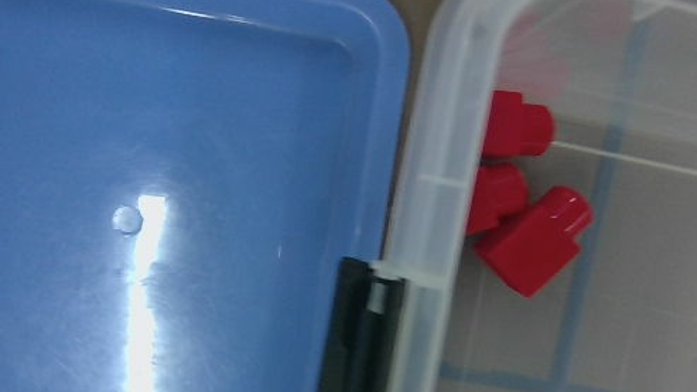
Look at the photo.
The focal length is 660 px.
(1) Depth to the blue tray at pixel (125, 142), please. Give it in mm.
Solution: 340 mm.
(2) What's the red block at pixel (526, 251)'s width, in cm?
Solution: Something like 3.5 cm.
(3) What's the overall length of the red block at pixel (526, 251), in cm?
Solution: Looks like 5.9 cm.
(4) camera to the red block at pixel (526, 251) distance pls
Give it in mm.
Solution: Around 323 mm.
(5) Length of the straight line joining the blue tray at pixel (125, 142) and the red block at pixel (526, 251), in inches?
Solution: 8.3 in
